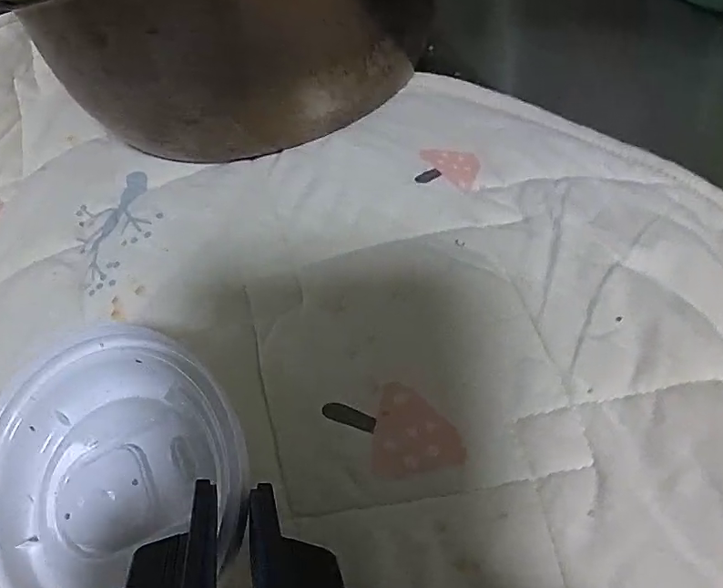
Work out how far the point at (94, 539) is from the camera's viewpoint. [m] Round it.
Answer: 0.13 m
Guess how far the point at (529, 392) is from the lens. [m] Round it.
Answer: 0.14 m
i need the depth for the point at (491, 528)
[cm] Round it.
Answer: 12 cm
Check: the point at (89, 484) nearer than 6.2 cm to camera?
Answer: no
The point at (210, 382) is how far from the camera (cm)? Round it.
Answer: 14 cm
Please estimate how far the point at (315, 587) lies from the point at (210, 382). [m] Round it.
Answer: 0.07 m
